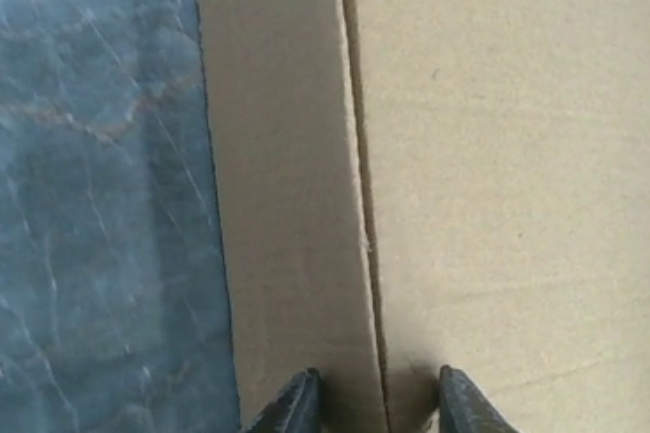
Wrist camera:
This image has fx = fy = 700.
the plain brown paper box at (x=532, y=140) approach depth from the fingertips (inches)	2.2
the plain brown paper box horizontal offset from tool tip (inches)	right: 1.4
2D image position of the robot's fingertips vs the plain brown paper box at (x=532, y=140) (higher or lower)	lower
